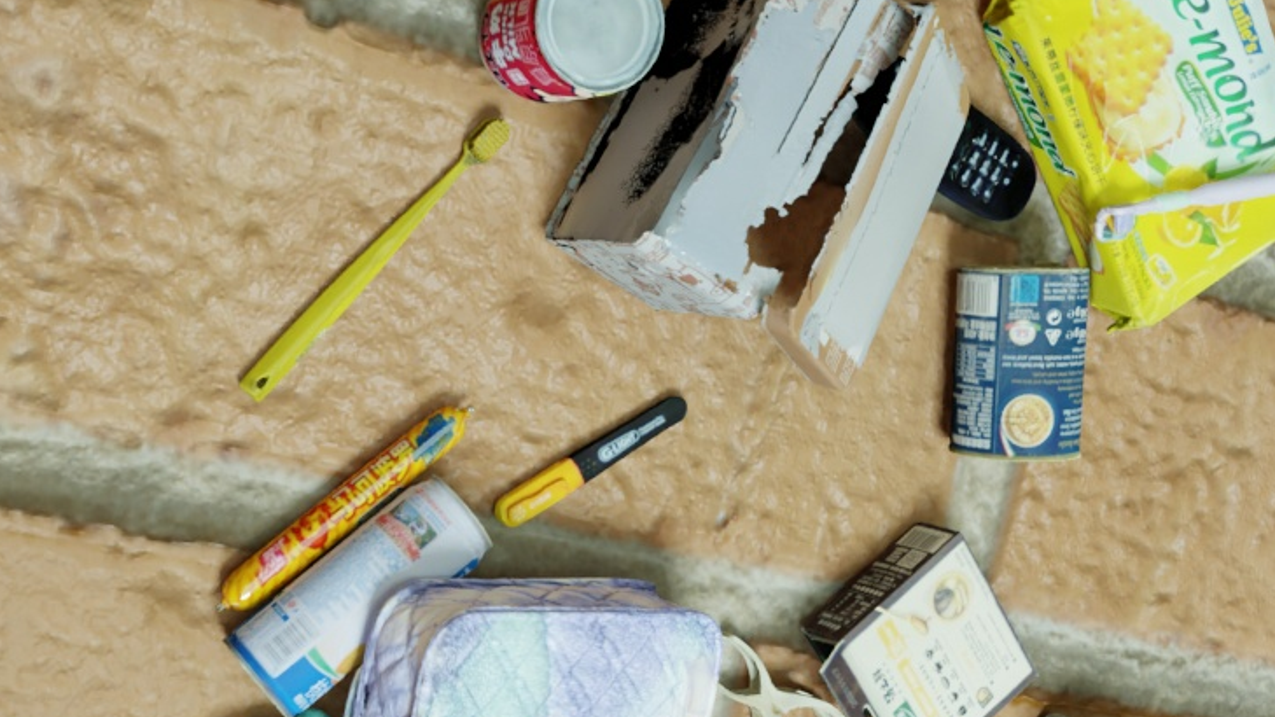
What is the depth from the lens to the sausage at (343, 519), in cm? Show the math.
Edges: (221, 607), (466, 408)
True size parallel to the image plane: about 16.0 cm
Apparent size = sqrt((466 - 221)^2 + (607 - 408)^2) = 316 px
Focal length: about 1600 px
Distance = focal length * true size / apparent size = 1600 * 16.0 / 316 = 81.0 cm
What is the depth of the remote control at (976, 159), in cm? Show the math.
Edges: (872, 83), (1026, 204)
True size parallel to the image plane: about 11.2 cm
Apparent size = sqrt((1026 - 872)^2 + (204 - 83)^2) = 196 px
Distance = focal length * true size / apparent size = 1600 * 11.2 / 196 = 91.4 cm
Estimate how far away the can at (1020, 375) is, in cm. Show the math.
Edges: (1020, 267), (1020, 458)
True size parallel to the image plane: about 11.1 cm
Apparent size = 458 - 267 = 191 px
Distance = focal length * true size / apparent size = 1600 * 11.1 / 191 = 93.0 cm
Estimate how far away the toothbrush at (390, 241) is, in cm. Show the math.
Edges: (504, 120), (246, 394)
True size parallel to the image plane: about 18.8 cm
Apparent size = sqrt((504 - 246)^2 + (394 - 120)^2) = 376 px
Distance = focal length * true size / apparent size = 1600 * 18.8 / 376 = 80.0 cm
